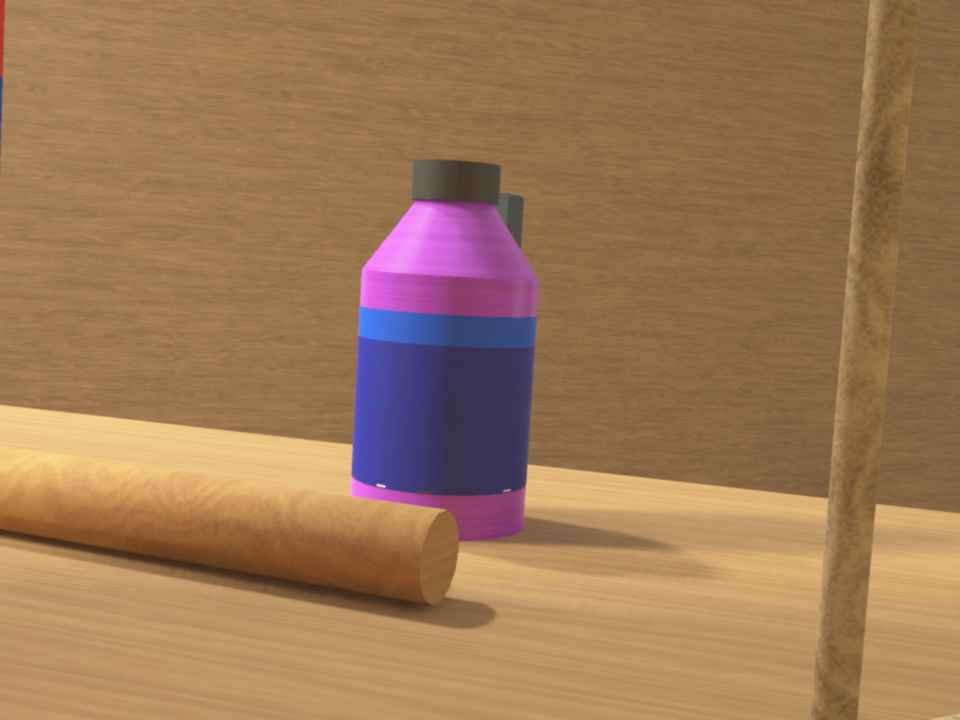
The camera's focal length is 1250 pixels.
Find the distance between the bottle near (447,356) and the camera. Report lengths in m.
0.40 metres
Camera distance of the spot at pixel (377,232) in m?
3.83 metres
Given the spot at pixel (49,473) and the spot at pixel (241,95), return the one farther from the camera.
the spot at pixel (241,95)
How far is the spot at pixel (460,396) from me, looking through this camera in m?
0.40 metres
